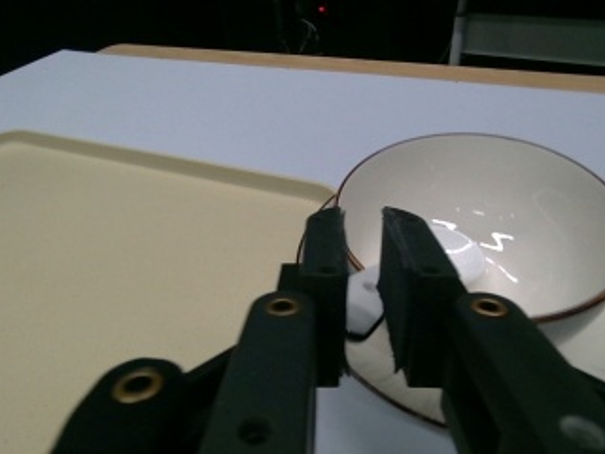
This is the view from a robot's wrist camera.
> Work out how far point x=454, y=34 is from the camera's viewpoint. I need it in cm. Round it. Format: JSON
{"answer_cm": 150}
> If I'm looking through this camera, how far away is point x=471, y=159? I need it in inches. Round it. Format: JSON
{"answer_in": 8}
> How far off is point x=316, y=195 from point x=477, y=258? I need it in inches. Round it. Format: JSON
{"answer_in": 5}
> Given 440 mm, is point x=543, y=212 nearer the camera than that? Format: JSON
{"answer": true}
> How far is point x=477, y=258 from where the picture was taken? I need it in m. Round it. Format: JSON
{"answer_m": 0.21}
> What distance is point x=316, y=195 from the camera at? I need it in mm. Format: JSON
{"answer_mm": 292}
